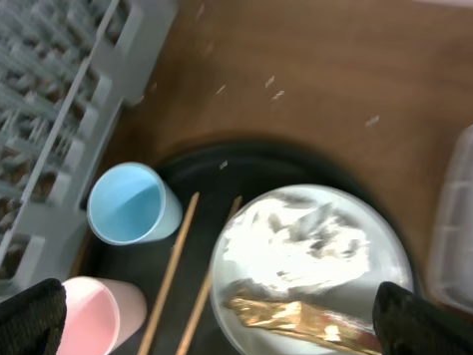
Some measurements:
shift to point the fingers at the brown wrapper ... 3 inches right, then 7 inches down
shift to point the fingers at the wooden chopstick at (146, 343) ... 3 inches left, then 9 inches down
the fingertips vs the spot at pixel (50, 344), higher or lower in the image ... higher
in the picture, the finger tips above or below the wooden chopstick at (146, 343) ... above
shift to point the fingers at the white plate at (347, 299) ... 5 inches right, then 7 inches down
